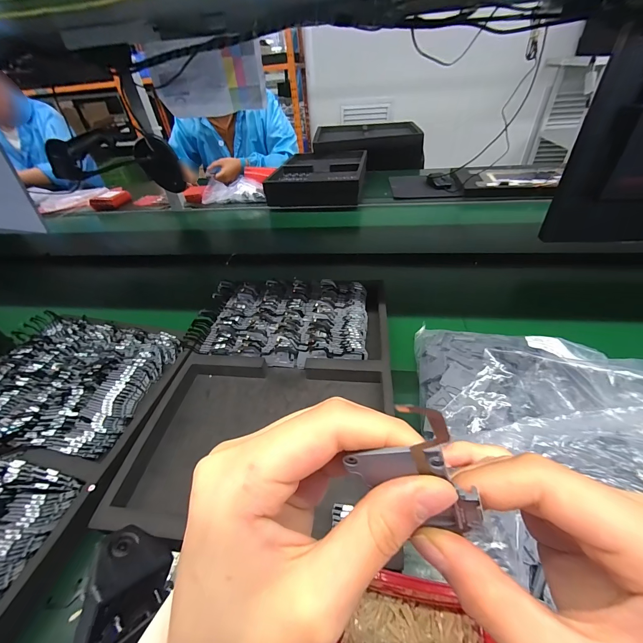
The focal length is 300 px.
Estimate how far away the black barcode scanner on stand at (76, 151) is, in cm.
84.8
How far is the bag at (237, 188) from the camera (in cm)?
103.0
